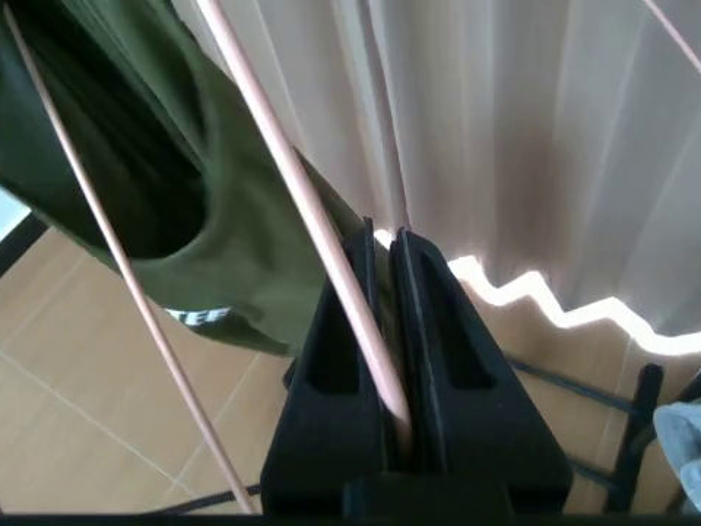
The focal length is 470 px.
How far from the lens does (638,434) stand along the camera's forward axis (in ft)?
2.91

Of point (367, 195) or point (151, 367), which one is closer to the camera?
point (367, 195)

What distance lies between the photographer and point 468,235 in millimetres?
1094

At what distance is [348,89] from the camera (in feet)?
2.84

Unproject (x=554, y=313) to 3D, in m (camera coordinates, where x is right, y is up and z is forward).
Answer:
(0.461, -0.115, 1.071)

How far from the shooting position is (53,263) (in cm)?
168.6

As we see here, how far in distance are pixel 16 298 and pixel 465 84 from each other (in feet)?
5.44

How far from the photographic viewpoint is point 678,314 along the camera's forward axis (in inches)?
38.40

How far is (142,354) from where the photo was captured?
1.39 meters

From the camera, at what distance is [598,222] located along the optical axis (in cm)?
90.0

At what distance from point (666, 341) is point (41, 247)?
195.9 cm

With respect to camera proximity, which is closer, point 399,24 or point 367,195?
point 399,24

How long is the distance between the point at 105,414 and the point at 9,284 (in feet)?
2.42

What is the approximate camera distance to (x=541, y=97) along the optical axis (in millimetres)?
726

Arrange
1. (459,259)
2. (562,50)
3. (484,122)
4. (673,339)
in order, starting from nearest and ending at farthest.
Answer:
(562,50) → (484,122) → (673,339) → (459,259)

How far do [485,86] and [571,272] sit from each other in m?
0.49

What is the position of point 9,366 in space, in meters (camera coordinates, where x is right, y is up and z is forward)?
(-1.084, -0.328, 1.504)

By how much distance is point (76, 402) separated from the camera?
1367mm

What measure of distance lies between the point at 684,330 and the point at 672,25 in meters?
0.66

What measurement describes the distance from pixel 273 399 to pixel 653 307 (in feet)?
2.86

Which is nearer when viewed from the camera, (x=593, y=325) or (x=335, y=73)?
(x=335, y=73)

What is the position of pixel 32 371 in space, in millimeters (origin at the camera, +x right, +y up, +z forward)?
(-983, -338, 1465)

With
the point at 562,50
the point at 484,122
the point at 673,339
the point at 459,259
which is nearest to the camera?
the point at 562,50
